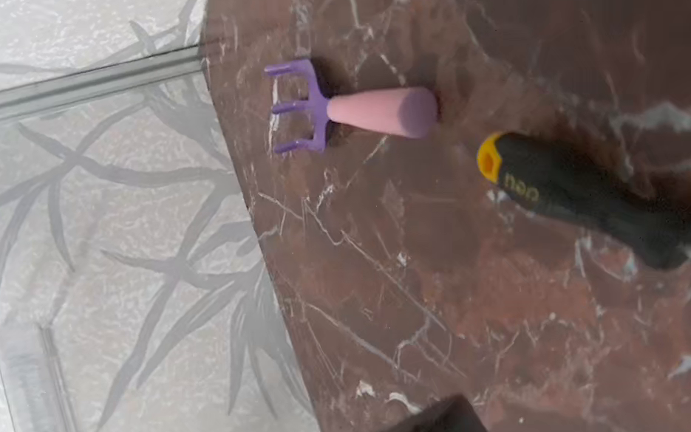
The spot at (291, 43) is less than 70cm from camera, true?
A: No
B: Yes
B: Yes
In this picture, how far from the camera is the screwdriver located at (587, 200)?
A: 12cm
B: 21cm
B: 21cm
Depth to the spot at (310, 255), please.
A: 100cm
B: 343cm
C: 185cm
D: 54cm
D: 54cm
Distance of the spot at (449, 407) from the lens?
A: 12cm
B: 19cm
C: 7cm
A: 12cm
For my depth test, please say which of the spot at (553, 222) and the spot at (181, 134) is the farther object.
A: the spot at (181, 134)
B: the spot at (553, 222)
A: the spot at (181, 134)
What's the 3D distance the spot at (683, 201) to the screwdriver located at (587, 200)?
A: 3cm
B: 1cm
A: 3cm
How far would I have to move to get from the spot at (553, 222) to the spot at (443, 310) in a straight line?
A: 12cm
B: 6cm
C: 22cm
A: 12cm
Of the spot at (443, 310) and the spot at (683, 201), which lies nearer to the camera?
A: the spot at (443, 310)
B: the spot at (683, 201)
B: the spot at (683, 201)
